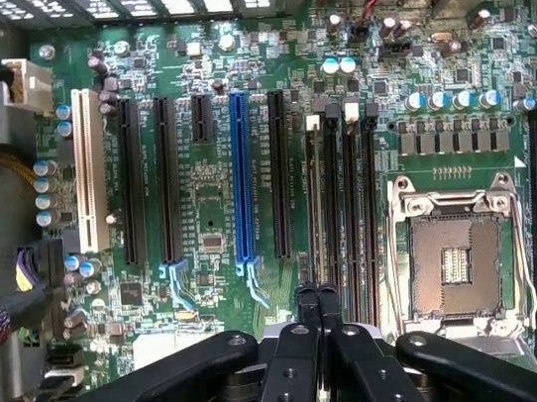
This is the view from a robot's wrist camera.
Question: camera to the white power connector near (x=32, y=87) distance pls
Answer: The estimated depth of the white power connector near (x=32, y=87) from the camera is 19.2 cm.

